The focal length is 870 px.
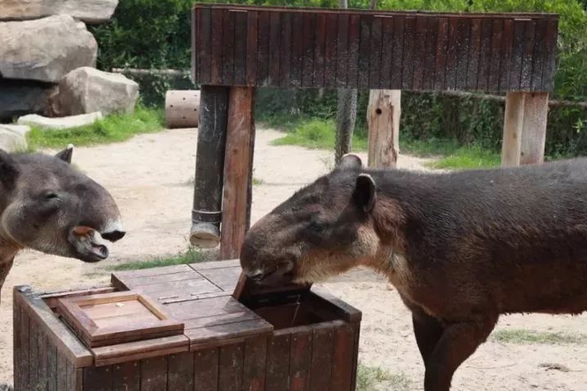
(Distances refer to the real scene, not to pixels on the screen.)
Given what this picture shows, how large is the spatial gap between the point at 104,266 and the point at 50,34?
32.8 ft

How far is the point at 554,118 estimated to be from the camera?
1386 centimetres

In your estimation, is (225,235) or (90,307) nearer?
(90,307)

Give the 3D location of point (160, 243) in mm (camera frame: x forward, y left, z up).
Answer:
(9105, 1404, -511)

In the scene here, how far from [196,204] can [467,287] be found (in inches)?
139

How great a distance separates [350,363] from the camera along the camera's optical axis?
5.03m

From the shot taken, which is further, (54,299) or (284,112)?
(284,112)

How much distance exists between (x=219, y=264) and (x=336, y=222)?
1277 millimetres

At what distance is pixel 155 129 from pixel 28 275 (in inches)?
365

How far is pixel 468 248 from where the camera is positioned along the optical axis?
4738 millimetres

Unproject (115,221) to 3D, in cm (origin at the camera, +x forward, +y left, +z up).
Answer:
(471, 97, -14)

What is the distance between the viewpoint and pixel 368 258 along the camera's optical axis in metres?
4.77

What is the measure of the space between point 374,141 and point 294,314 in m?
4.62

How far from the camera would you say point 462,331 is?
4763mm

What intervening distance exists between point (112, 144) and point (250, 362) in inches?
437

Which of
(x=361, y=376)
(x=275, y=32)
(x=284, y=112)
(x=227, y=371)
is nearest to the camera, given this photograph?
(x=227, y=371)

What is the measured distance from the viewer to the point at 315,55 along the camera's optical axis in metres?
7.33

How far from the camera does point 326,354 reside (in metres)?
4.92

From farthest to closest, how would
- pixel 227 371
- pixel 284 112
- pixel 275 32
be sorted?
pixel 284 112
pixel 275 32
pixel 227 371

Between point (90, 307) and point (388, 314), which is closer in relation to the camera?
point (90, 307)

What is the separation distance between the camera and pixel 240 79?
730 cm

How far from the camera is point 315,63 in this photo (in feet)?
24.1

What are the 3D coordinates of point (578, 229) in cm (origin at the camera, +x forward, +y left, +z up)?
(477, -155, -19)
